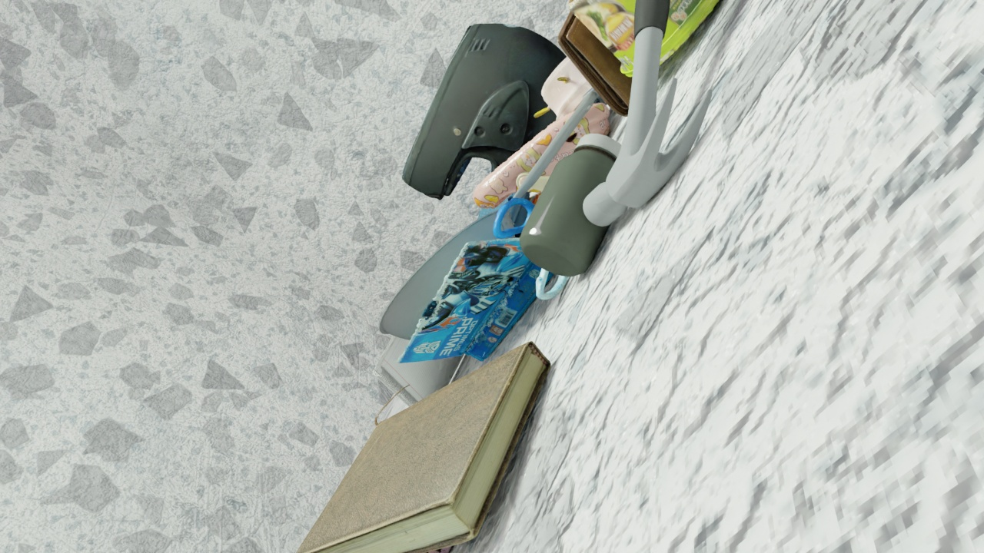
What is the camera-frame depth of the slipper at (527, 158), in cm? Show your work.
Edge pixels: (480, 207), (605, 104)
Actual span across the line of sight ≈ 19.6 cm
Span in the image = √((605 - 480)² + (207 - 104)²) = 162 px
Focal length ≈ 710 px
Depth = focal length × actual span / span in the image = 710 × 19.6 / 162 = 85.9 cm
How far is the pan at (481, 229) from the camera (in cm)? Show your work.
Edge pixels: (605, 106), (384, 334)
Actual span across the line of sight ≈ 35.4 cm
Span in the image = √((605 - 384)² + (334 - 106)²) = 318 px
Depth = focal length × actual span / span in the image = 710 × 35.4 / 318 = 79.0 cm
